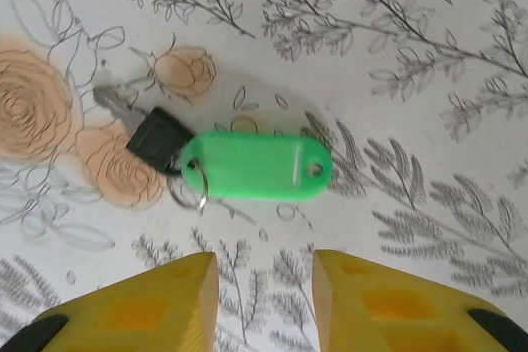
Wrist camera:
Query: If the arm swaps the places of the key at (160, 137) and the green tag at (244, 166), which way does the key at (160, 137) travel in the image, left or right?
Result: Right.
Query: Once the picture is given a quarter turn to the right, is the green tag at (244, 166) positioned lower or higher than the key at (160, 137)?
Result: Lower.
